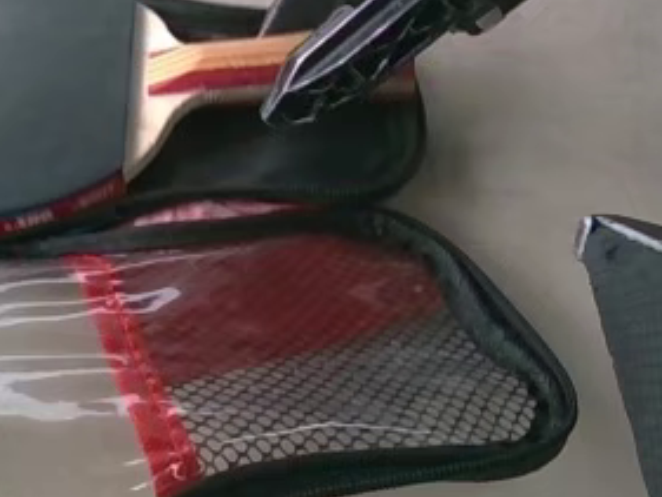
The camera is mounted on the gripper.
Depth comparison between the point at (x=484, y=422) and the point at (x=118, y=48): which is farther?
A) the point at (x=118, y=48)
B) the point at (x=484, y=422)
A
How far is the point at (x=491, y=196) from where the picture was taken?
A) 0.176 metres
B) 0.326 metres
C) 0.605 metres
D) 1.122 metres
B
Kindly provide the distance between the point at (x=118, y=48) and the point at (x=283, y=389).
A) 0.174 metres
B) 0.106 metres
A
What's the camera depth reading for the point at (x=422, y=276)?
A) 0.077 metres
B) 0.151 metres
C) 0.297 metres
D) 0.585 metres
C
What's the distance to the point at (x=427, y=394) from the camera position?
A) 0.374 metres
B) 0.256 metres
B
